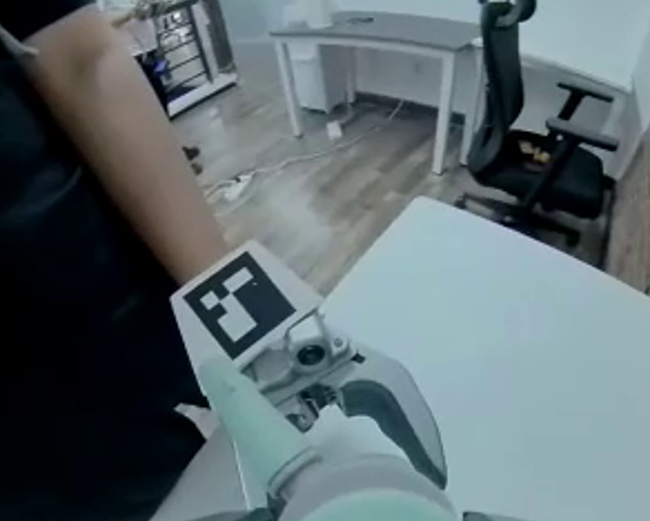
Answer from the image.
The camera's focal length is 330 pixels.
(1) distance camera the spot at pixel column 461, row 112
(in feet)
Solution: Around 7.3 ft.
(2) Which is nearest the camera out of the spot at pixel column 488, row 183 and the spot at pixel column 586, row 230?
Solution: The spot at pixel column 488, row 183 is in front.
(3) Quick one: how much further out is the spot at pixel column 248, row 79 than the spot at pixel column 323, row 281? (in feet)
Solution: By about 6.2 ft.
